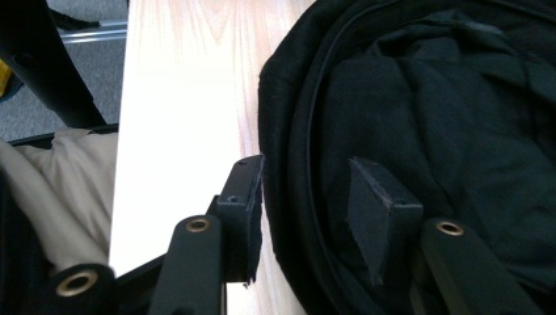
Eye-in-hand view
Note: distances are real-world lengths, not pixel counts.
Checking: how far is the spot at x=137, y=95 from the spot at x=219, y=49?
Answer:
About 0.066 m.
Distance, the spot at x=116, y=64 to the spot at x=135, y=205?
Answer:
About 0.945 m.
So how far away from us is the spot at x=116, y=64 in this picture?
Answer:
About 0.927 m.
